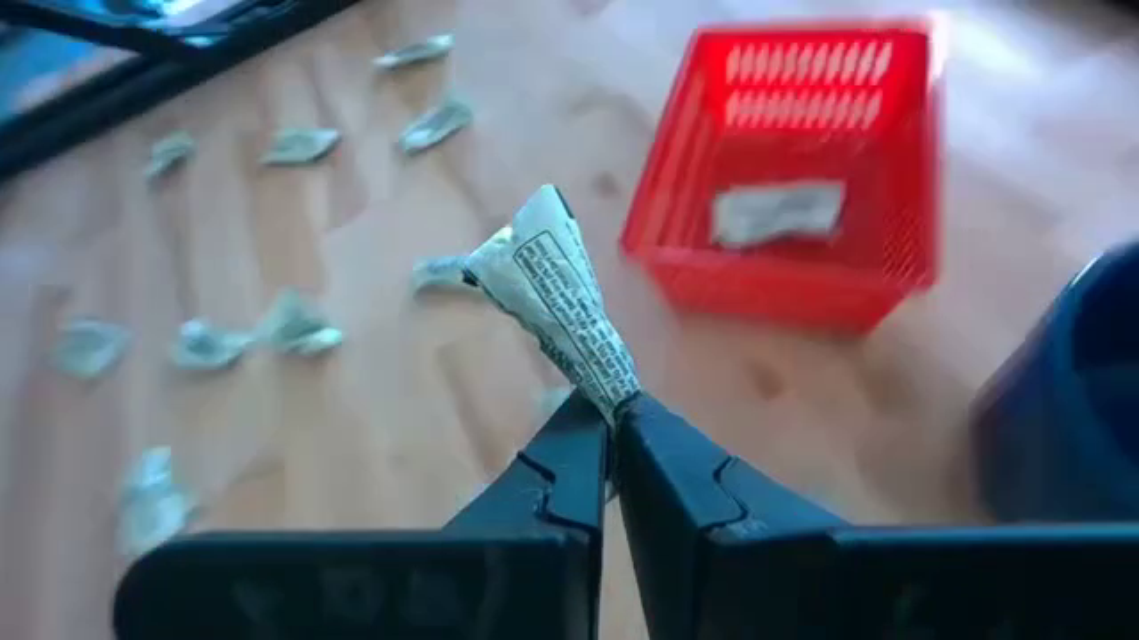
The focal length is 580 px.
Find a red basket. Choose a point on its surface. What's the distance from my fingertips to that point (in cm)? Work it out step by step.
Where the fingertips would meet: at (623, 415), depth ~ 10.9 cm
Red basket: at (805, 104), depth ~ 30.5 cm
Ahead = object depth - fingertip depth = 30.5 - 10.9 = 19.6 cm
Right of the fingertips ~ 11.6 cm
Down from the fingertips ~ -13.1 cm
Straight-line distance = sqrt(ahead**2 + right**2 + down**2) = sqrt(19.6**2 + 11.6**2 + (-13.1)**2) = 26.3 cm
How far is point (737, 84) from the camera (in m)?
0.308
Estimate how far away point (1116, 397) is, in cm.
18.4
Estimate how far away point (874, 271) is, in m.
0.257
